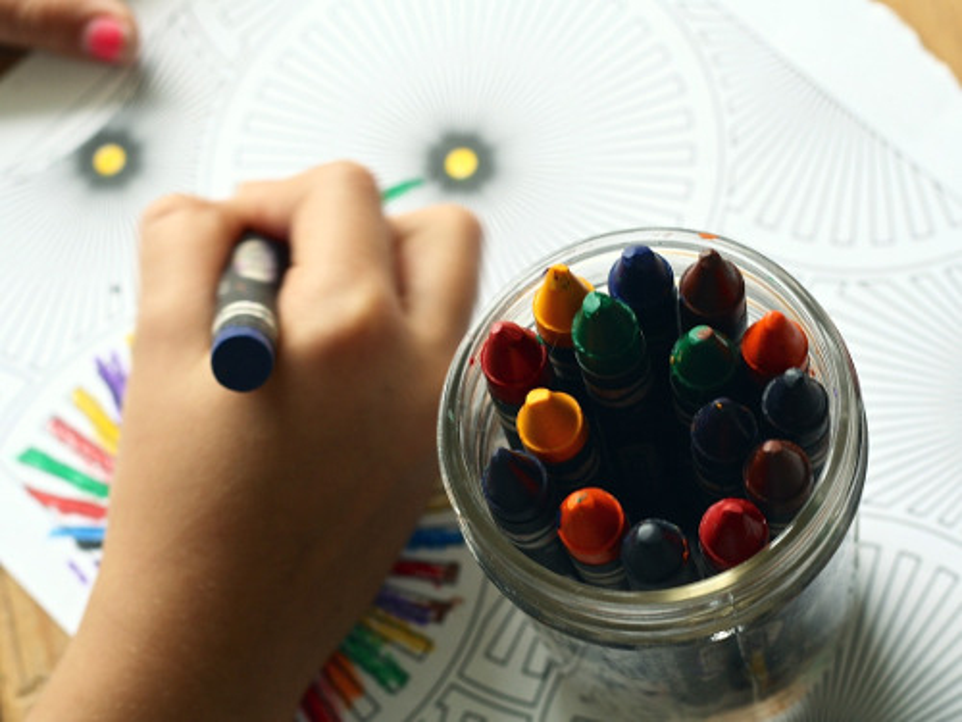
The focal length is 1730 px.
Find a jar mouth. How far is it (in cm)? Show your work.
Location: (693, 597)
Opposite edges: (447, 489), (866, 436)
Apparent size = √((866 − 447)² + (489 − 436)²) = 422 px
True size ≈ 6.6 cm
Depth = focal length × true size / apparent size = 1730 × 6.6 / 422 = 27.1 cm
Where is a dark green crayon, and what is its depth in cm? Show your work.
Location: (620, 397)
Opposite edges: (597, 291), (641, 511)
Apparent size = √((641 − 597)² + (511 − 291)²) = 224 px
True size ≈ 3.6 cm
Depth = focal length × true size / apparent size = 1730 × 3.6 / 224 = 27.8 cm
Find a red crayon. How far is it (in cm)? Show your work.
Location: (512, 372)
Opposite edges: (512, 322), (512, 445)
Apparent size = 445 − 322 = 123 px
True size ≈ 2.0 cm
Depth = focal length × true size / apparent size = 1730 × 2.0 / 123 = 28.1 cm
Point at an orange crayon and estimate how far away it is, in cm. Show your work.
Location: (560, 322)
Opposite edges: (556, 264), (564, 389)
Apparent size = √((564 − 556)² + (389 − 264)²) = 125 px
True size ≈ 2.0 cm
Depth = focal length × true size / apparent size = 1730 × 2.0 / 125 = 27.7 cm
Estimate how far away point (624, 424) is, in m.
0.287
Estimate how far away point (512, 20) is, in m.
0.418
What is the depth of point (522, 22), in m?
0.417
